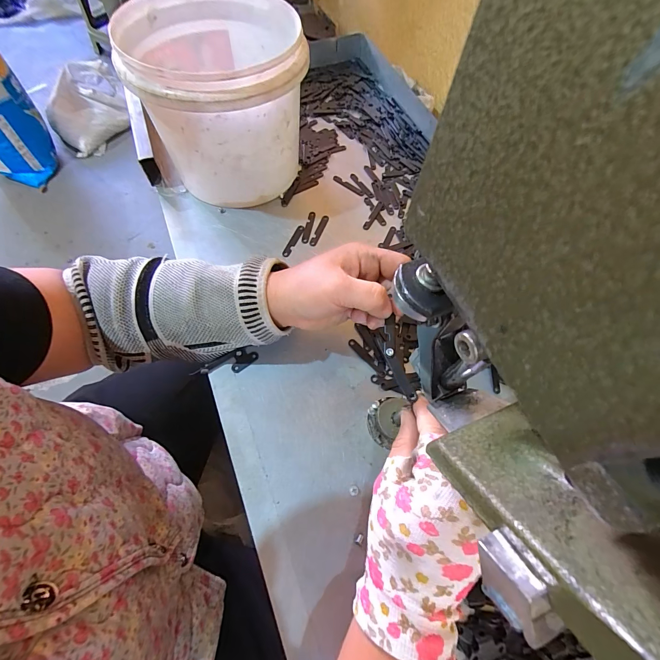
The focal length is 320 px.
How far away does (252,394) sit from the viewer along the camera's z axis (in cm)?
31.7

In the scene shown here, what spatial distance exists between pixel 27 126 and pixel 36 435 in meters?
1.80

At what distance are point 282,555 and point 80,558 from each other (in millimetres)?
137

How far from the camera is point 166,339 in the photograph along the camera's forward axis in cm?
29.2

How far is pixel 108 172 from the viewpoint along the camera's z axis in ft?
4.84

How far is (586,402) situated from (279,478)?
0.27 metres

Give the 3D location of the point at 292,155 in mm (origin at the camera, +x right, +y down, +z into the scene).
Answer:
(-48, -220, 410)

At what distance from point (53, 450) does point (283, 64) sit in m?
0.37

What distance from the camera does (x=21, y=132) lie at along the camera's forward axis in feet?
4.41

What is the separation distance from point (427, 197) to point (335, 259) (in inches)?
6.59

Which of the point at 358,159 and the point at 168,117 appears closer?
the point at 168,117

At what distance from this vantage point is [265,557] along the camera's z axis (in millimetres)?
260

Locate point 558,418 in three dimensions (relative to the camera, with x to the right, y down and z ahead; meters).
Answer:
(0.051, 0.020, 0.073)

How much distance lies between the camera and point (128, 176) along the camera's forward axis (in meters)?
1.47

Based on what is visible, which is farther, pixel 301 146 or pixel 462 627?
pixel 301 146

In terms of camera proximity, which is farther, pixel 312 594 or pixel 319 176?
pixel 319 176

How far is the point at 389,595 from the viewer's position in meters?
0.18

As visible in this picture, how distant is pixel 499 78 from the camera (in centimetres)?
5.8

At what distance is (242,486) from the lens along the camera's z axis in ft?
0.92

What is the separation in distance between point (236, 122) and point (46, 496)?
1.120 ft

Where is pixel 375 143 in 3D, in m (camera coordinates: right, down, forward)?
(0.069, -0.281, 0.490)

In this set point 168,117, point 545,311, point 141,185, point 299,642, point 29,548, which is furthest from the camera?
point 141,185

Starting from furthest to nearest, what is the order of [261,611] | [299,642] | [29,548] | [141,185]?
[141,185]
[261,611]
[299,642]
[29,548]
